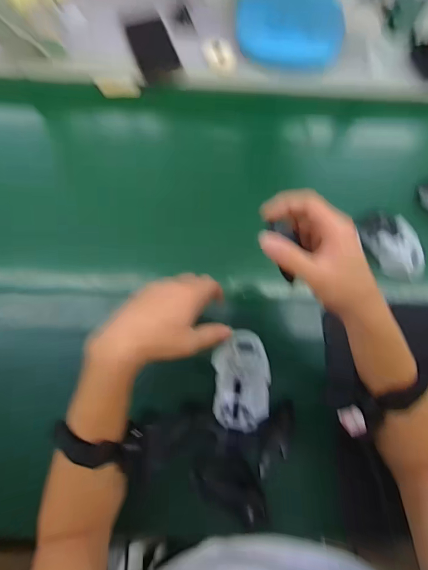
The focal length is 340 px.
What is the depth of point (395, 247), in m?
0.489
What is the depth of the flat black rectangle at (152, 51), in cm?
65.7
